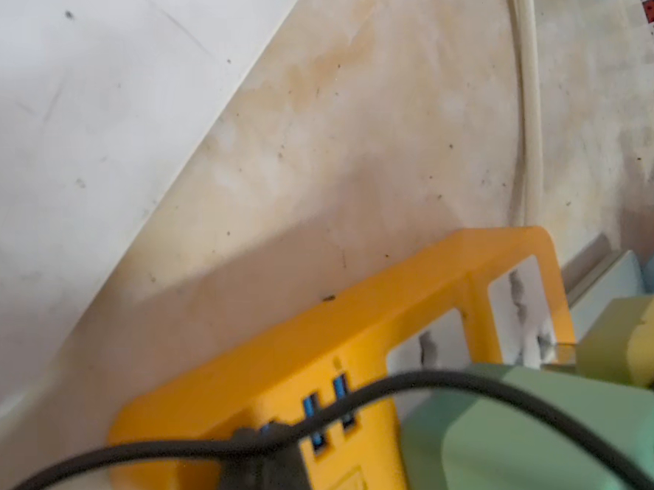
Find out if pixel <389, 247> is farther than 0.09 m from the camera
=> Yes
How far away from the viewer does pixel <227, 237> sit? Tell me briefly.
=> Looking through the camera, pixel <227, 237> is about 0.132 m away.
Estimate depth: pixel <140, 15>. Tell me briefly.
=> From the viewpoint of this photo, pixel <140, 15> is 0.101 m away.
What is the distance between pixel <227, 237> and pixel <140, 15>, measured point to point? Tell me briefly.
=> The distance of pixel <227, 237> from pixel <140, 15> is about 0.057 m.
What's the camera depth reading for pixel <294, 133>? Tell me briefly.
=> Seen from the camera, pixel <294, 133> lies at a depth of 0.149 m.
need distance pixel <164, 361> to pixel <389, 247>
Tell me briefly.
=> Pixel <164, 361> and pixel <389, 247> sit about 0.088 m from each other.
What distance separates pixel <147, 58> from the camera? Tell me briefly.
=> The estimated depth of pixel <147, 58> from the camera is 0.102 m.
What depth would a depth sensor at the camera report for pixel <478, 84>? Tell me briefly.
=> The camera sees pixel <478, 84> at a depth of 0.225 m.
